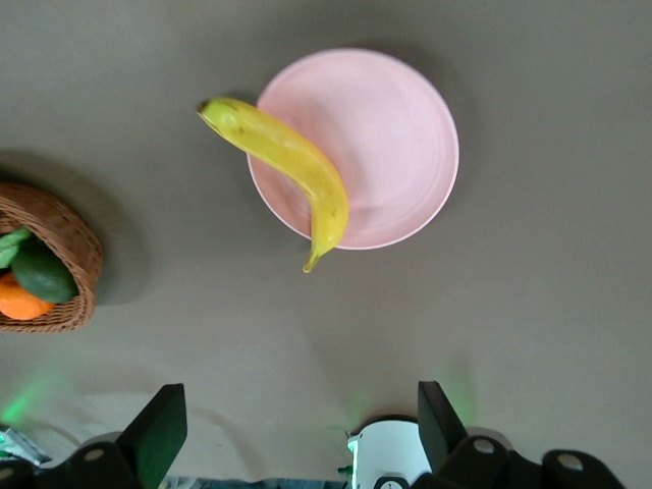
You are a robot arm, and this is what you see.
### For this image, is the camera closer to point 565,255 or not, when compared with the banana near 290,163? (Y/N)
N.

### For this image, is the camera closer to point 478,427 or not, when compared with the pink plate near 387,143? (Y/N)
N.

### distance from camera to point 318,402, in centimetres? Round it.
Around 66 centimetres.

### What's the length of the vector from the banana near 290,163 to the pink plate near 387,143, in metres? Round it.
Around 0.09 metres.

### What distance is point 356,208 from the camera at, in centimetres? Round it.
Around 42 centimetres.

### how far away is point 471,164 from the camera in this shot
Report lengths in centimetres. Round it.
Around 37 centimetres.

